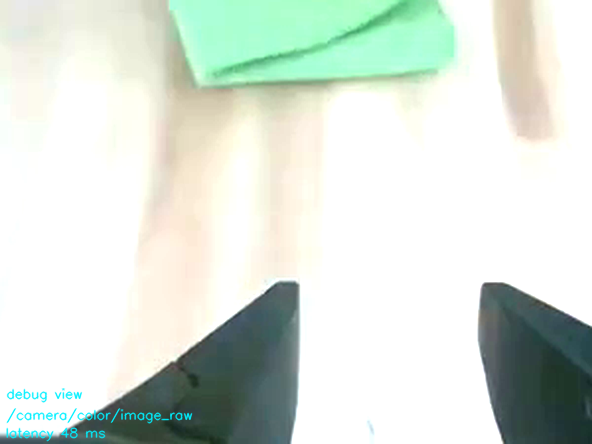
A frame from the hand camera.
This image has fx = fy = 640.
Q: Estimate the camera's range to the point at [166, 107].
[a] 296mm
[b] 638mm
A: [a]
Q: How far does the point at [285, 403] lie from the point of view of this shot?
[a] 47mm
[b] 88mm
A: [b]
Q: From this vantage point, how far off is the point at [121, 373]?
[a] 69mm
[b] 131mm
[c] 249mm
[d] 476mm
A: [c]
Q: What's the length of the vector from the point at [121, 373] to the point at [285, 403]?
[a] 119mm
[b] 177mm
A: [b]
